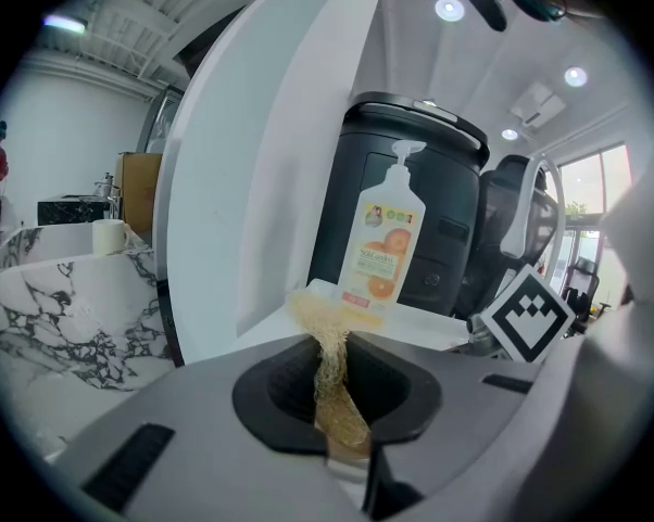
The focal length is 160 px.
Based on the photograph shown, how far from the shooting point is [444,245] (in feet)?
1.36

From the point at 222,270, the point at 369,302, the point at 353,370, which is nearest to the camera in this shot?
the point at 353,370

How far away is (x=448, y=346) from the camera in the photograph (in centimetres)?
23.7

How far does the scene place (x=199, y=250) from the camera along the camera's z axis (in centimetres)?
20.6

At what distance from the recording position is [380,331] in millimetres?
248

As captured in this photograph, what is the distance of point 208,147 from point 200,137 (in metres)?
0.04

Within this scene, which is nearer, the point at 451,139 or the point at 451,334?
the point at 451,334

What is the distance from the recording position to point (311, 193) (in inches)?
11.94

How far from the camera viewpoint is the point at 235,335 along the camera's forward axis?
0.686 feet

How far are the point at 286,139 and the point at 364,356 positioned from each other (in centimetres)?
24.7

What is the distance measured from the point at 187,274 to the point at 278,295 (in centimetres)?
16.4

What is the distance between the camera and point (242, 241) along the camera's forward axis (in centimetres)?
18.0

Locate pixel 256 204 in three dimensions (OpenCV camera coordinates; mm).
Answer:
(-84, -67, 182)

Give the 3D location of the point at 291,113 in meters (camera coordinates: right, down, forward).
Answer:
(-0.049, -0.195, 0.169)

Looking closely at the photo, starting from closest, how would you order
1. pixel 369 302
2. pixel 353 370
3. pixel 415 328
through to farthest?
1. pixel 353 370
2. pixel 369 302
3. pixel 415 328

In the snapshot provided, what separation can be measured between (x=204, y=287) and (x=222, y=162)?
0.584 ft

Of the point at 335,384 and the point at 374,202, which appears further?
the point at 374,202

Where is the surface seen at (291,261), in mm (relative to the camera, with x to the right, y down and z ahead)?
(-67, 0, 309)

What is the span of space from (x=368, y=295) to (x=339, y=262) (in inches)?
8.99

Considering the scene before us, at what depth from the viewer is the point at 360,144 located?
0.40 metres

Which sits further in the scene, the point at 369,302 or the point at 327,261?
the point at 327,261

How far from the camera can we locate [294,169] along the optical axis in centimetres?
22.7

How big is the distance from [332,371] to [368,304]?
0.16 m
